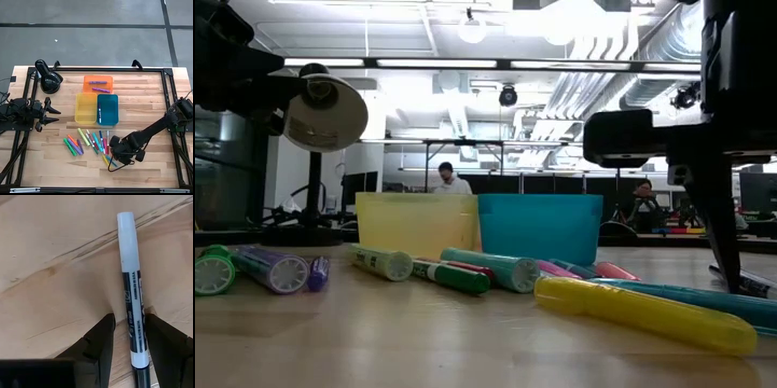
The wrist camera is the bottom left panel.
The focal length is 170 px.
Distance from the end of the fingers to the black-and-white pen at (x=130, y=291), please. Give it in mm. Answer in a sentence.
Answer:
The separation between the fingertips and the black-and-white pen at (x=130, y=291) measures 28 millimeters.
